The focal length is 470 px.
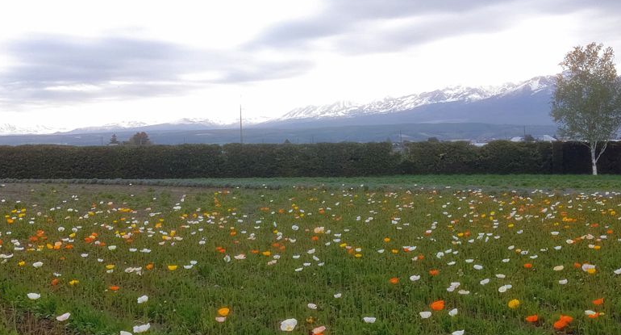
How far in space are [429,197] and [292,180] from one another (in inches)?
299

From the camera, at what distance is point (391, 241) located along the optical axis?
5923 mm

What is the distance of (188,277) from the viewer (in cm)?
472

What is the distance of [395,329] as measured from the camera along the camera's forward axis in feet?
10.6

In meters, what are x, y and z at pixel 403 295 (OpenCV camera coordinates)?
(0.81, 1.10, 4.08)

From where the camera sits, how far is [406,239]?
19.7 feet

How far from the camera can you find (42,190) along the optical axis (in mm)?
12280

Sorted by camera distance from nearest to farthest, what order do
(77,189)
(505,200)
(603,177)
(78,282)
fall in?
1. (78,282)
2. (505,200)
3. (77,189)
4. (603,177)

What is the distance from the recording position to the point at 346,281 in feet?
14.7

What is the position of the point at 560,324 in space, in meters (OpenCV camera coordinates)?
(1.60, 1.00, 2.97)

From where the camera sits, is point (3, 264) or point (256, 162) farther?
point (256, 162)

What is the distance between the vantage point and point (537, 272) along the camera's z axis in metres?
4.44

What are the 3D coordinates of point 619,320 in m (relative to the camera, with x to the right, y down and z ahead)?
(2.25, 1.11, 3.35)

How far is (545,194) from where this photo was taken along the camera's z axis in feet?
33.3

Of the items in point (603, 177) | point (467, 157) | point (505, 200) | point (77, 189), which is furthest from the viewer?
point (467, 157)

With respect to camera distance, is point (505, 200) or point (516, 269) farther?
point (505, 200)

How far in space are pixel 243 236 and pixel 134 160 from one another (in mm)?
15960

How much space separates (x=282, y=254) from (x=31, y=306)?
8.02ft

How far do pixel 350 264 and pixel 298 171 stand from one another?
52.5ft

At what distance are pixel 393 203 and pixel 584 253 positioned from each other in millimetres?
4618

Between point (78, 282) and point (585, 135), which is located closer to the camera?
point (78, 282)

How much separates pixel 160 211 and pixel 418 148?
46.2ft

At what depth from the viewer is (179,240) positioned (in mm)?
6279
